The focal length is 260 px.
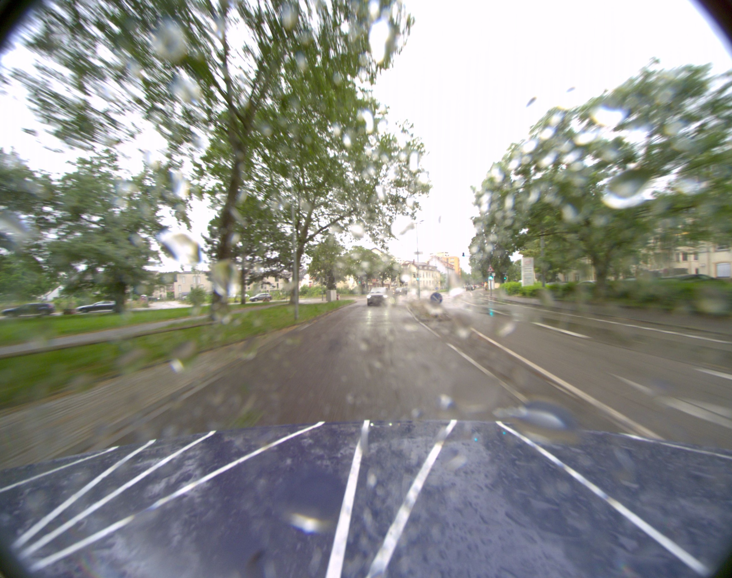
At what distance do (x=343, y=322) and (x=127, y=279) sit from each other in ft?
78.4

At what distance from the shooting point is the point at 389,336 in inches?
347

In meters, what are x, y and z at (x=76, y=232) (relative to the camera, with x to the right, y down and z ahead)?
(-23.63, -4.86, 20.88)

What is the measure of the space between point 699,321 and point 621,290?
19.1ft

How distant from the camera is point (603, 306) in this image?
15.4 m

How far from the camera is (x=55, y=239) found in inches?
831

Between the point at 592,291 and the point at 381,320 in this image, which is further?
the point at 592,291

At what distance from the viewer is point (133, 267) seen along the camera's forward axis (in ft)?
82.6

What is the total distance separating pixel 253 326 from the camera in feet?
35.6

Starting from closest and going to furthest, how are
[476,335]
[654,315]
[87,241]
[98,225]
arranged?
1. [476,335]
2. [654,315]
3. [87,241]
4. [98,225]

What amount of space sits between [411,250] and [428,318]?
674 inches

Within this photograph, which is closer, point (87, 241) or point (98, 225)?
point (87, 241)

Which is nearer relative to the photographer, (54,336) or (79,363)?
(79,363)

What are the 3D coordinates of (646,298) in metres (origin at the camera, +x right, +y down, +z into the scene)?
(14.35, 0.32, 13.21)

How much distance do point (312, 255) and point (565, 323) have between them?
2105 cm

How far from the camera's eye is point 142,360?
6.11m

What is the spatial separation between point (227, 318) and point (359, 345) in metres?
6.73

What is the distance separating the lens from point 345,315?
15.7 metres

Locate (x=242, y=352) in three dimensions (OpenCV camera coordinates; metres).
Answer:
(-3.44, 1.67, 7.07)

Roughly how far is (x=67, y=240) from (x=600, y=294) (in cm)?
3605

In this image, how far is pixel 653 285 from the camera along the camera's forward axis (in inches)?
507

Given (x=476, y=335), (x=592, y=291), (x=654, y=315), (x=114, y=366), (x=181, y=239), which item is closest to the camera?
(x=114, y=366)

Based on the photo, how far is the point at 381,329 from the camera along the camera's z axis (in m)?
10.5
